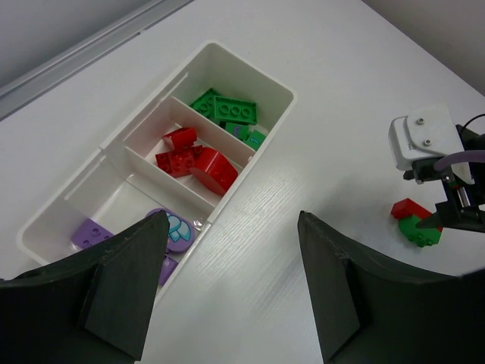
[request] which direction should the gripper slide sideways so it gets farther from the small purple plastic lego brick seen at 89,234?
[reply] Right
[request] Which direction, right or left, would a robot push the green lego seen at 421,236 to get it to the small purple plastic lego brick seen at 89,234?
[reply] Left
